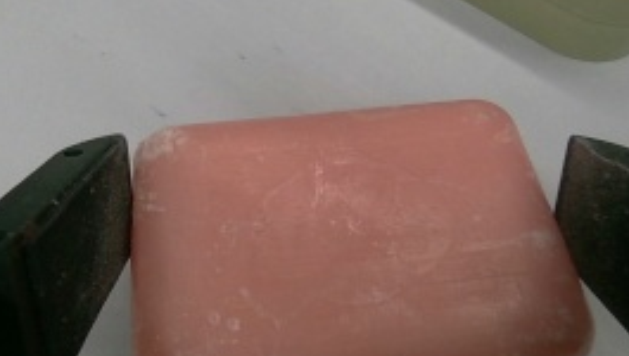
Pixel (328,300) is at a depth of 7.5 centimetres.
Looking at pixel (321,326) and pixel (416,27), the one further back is pixel (416,27).
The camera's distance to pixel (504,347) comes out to 7.5 centimetres.
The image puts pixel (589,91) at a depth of 14.3 centimetres.
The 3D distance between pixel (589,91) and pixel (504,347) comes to 9.6 centimetres.
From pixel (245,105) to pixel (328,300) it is 7.2 centimetres.
